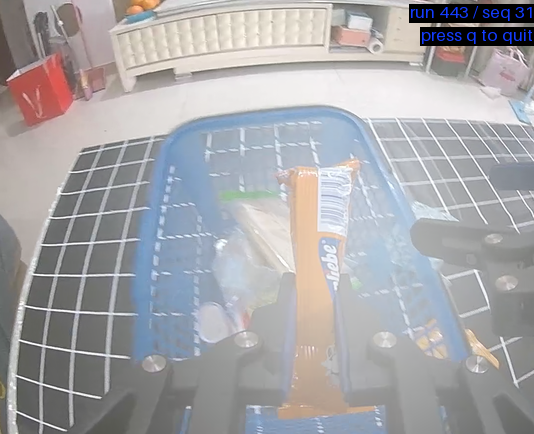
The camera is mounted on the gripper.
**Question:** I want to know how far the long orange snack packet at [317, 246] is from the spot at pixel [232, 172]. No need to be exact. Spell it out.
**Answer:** Twenty centimetres

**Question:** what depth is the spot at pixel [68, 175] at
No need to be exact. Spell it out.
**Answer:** Forty-three centimetres

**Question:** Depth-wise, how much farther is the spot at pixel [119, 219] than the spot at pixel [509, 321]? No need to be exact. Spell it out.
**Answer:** Thirty centimetres

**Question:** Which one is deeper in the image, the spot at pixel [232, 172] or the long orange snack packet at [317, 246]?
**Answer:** The spot at pixel [232, 172]

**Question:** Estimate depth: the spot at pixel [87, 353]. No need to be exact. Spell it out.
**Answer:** Twenty-six centimetres

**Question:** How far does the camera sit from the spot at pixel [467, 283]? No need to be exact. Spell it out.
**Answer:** Twenty-seven centimetres

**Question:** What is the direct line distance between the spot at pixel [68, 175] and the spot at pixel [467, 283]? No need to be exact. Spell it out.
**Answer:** Sixty centimetres

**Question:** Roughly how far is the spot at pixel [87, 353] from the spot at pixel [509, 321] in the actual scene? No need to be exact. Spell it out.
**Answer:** Thirty-five centimetres

